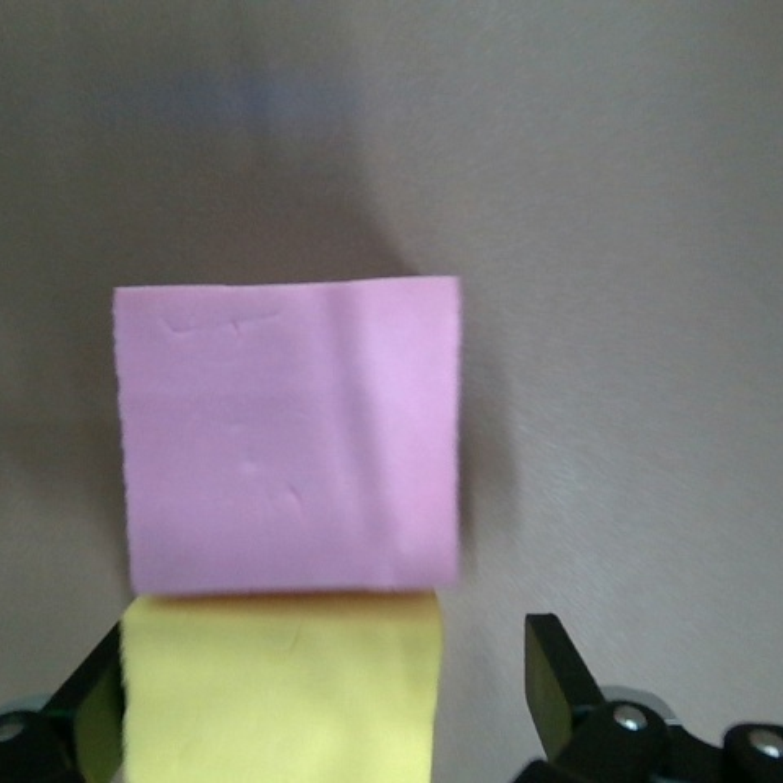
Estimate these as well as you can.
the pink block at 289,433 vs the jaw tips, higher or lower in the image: higher
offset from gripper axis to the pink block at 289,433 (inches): left: 0 / up: 2
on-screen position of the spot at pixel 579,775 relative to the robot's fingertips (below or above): below
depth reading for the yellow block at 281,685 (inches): 5
